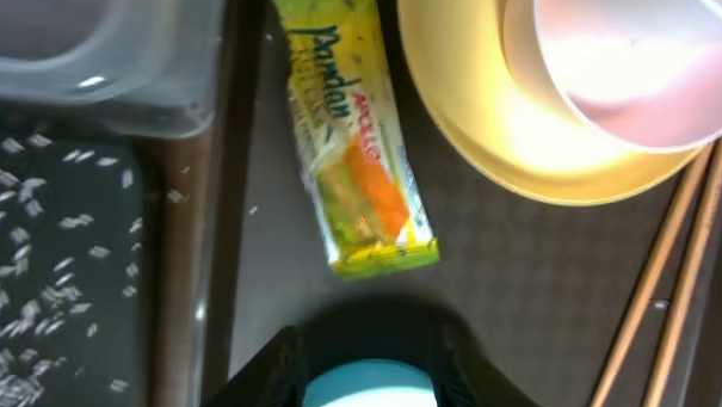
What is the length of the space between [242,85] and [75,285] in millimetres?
119

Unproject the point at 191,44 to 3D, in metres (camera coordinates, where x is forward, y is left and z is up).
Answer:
(0.165, 0.072, 0.067)

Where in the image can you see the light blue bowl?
(368, 396)

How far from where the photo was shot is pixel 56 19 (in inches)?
6.40

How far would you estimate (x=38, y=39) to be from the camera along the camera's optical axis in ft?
0.53

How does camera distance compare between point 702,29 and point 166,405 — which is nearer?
point 702,29

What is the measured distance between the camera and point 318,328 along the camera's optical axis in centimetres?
19.6

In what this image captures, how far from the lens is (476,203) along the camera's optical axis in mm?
201

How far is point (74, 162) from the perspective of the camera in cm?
17.0

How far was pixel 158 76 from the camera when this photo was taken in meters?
0.16

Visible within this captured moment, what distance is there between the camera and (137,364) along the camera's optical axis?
184mm

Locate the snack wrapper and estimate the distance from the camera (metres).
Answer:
[356,148], 0.179 metres

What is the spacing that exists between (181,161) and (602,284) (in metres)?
0.23

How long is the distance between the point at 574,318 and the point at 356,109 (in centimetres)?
16.9

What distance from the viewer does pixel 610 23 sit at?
5.57 inches

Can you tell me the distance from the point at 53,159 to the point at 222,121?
0.07 m

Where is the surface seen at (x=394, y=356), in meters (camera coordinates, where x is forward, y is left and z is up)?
(0.204, -0.018, -0.081)

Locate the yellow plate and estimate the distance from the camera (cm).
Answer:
(481, 148), 19.0 cm

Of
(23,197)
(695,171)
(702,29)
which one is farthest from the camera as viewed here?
(695,171)

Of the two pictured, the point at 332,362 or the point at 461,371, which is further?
the point at 332,362
